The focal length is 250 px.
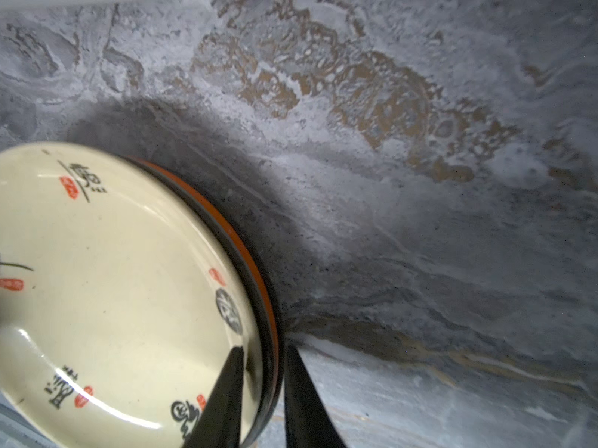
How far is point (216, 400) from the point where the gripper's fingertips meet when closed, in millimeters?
29

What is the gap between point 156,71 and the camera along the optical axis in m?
0.11

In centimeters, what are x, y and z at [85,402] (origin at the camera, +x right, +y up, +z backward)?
(-11.7, -9.2, -12.4)

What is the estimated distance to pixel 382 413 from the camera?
123 millimetres

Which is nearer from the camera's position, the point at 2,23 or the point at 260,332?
the point at 260,332

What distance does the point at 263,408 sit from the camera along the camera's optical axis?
3.98 inches

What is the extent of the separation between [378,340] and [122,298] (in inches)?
4.84

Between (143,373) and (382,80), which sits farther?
(143,373)

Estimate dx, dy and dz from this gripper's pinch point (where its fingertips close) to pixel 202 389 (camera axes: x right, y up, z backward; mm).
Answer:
(-32, -26, -22)

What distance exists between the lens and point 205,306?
0.11 meters

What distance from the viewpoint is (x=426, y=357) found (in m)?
0.11

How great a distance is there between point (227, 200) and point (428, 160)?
8.3 centimetres

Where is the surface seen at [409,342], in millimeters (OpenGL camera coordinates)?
(45, -46, -114)

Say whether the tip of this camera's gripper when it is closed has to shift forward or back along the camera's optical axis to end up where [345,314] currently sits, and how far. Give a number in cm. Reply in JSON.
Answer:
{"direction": "forward", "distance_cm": 2.2}

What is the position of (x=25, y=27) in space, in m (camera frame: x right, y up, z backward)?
(-0.148, 0.100, -0.113)

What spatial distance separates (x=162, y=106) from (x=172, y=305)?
0.09m

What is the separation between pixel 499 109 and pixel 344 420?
0.14 m

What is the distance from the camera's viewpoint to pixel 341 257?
0.366 feet

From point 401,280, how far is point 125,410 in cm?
15.2

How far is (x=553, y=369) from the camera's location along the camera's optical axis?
0.353 ft

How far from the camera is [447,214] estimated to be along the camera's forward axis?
10.3 centimetres

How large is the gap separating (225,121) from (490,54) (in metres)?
0.10

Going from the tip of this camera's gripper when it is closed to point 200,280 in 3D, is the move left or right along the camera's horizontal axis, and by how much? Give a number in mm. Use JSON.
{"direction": "left", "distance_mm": 29}

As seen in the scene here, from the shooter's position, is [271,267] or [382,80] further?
[271,267]

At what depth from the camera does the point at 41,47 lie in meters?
0.11
